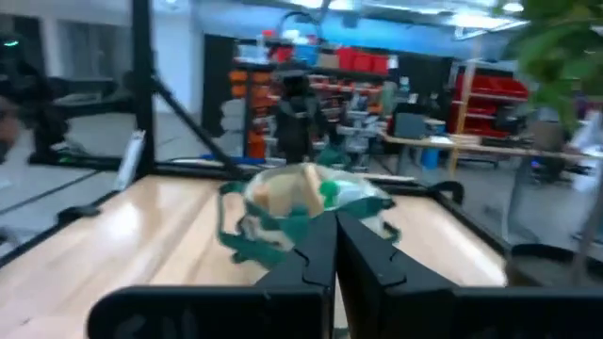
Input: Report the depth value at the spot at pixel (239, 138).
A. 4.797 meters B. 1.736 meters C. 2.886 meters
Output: C.
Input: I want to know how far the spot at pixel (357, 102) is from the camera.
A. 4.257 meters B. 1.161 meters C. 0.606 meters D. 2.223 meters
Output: D.
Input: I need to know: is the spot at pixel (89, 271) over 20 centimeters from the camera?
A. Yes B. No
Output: A.
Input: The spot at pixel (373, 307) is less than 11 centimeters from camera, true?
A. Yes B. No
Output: A.
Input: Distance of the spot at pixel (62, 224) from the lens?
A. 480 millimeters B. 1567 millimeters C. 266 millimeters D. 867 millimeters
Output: A.
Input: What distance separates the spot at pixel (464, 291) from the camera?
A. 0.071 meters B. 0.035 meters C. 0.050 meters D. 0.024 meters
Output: B.
